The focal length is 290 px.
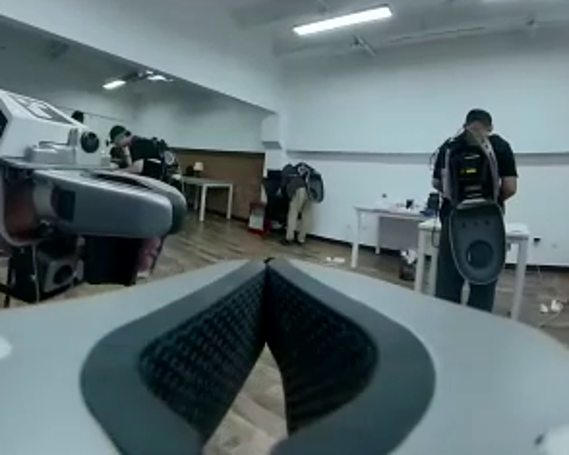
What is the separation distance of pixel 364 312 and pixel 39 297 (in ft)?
0.678

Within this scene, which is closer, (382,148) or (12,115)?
(12,115)

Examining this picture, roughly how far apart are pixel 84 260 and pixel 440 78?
496.6 cm

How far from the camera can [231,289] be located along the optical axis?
0.342ft

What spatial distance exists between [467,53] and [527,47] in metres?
0.931

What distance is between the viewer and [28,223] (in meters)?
0.150

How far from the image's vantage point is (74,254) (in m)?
0.176

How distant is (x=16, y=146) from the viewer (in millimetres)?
148

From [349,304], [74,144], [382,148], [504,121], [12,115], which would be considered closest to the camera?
[349,304]

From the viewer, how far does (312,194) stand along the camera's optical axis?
5003mm

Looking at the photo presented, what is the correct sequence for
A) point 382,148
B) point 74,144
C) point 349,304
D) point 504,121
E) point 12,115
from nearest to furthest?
1. point 349,304
2. point 12,115
3. point 74,144
4. point 504,121
5. point 382,148

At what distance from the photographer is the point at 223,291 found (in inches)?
4.01

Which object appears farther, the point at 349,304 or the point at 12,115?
the point at 12,115

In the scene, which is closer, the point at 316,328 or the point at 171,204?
the point at 316,328

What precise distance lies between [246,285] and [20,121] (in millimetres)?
184

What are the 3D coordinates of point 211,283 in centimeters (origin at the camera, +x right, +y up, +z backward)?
(-2.5, -2.0, -10.6)

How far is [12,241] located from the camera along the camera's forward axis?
0.150 m

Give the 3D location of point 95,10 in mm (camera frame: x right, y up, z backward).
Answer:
(-2162, 2236, -2248)

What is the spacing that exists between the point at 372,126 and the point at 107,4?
13.954 ft

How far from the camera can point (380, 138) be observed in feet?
14.689

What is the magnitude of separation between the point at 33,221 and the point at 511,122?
489.7 centimetres

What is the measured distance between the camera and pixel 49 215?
0.148 meters

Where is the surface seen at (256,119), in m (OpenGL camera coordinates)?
(-0.541, 2.043, -5.297)
